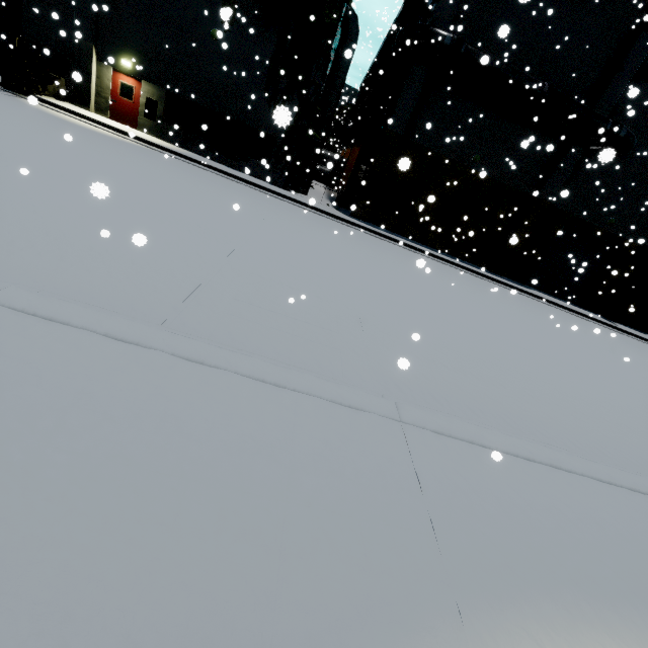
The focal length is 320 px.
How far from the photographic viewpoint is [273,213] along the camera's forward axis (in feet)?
43.1

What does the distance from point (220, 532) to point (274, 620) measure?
56cm

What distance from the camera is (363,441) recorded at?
10.5ft

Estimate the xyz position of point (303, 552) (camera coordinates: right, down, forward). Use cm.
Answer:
(-13, 148, 209)

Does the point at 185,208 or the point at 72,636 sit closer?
the point at 72,636

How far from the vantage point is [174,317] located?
14.1ft

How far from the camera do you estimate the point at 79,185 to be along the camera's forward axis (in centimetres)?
741

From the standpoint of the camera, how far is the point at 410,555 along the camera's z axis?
2.34 metres

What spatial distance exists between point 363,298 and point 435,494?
17.9ft

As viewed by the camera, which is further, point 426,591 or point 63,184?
point 63,184

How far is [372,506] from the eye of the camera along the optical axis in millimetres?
2584

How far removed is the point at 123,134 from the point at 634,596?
21.5 metres

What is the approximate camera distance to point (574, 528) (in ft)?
10.6

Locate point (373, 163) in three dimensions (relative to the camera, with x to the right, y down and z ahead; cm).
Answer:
(282, -922, 1861)

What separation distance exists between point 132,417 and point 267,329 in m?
2.58

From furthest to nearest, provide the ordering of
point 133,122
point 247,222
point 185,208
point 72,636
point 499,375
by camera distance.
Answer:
point 133,122 > point 247,222 > point 185,208 > point 499,375 > point 72,636

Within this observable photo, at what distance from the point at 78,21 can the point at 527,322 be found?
2299 cm

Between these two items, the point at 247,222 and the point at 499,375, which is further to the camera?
the point at 247,222

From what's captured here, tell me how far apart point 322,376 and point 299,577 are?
8.01 feet

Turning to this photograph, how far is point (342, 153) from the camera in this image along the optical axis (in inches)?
2116

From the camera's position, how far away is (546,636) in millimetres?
2201

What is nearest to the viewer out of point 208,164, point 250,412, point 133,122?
point 250,412

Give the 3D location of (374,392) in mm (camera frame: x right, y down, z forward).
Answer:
(677, 924, 4379)
